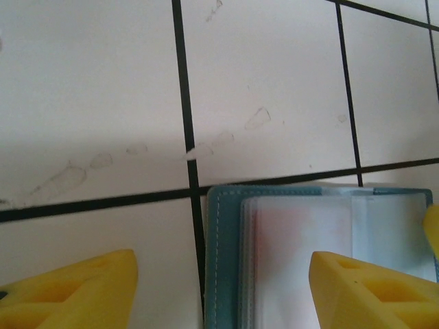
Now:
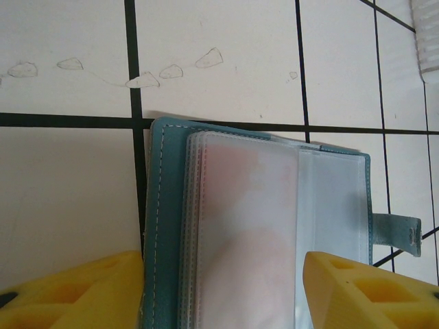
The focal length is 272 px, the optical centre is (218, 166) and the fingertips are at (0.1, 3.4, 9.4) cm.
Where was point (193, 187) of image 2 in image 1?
[248, 251]
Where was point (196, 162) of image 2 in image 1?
[250, 227]
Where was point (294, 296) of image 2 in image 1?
out of view
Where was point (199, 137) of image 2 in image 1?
[252, 203]
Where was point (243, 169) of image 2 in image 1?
[295, 229]
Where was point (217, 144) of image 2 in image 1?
[269, 208]
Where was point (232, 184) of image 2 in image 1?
[286, 245]
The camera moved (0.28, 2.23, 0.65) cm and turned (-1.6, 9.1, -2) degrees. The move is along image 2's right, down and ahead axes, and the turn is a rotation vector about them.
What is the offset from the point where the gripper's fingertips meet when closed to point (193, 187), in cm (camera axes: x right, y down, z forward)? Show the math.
In image 1: (248, 251)
Lens distortion: small
Without the rotation = (248, 251) rotated by (1.6, -9.1, 2) degrees = (202, 243)
Disparity in y = 243 - 187 = 56 px
Pixels from centre = 243 - 166 = 77 px
Depth = (focal length · move down - pixels from centre · move ahead) / disparity = (272 · 2.23 - 77 · 0.65) / 56 = (606.56 - 50.05) / 56 = 556.51 / 56 = 9.9 cm
Right of the camera = (x - centre x) · depth / focal length = (193 - 218) · 9.9 / 272 = -0.9 cm
Down from the camera = (y - centre y) · depth / focal length = (187 - 166) · 9.9 / 272 = 0.8 cm
From the fingertips = (right, down, depth) - fingertips = (-0.9, 0.8, 9.9) - (0.1, 3.4, 9.4) = (-1.0, -2.6, 0.5) cm
If I closed now, would that point be between the fingertips? no
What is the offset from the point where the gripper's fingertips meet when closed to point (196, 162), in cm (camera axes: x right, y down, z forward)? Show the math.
In image 1: (250, 227)
Lens distortion: small
Without the rotation = (250, 227) rotated by (1.6, -9.1, 2) degrees = (205, 219)
Disparity in y = 219 - 162 = 57 px
Pixels from centre = 219 - 166 = 53 px
Depth = (focal length · move down - pixels from centre · move ahead) / disparity = (272 · 2.23 - 53 · 0.65) / 57 = (606.56 - 34.45) / 57 = 572.11 / 57 = 10.0 cm
Right of the camera = (x - centre x) · depth / focal length = (196 - 218) · 10.0 / 272 = -0.8 cm
Down from the camera = (y - centre y) · depth / focal length = (162 - 166) · 10.0 / 272 = -0.1 cm
From the fingertips = (right, down, depth) - fingertips = (-0.8, -0.1, 10.0) - (0.1, 3.4, 9.4) = (-0.9, -3.5, 0.6) cm
If I closed now, would that point be between the fingertips? no
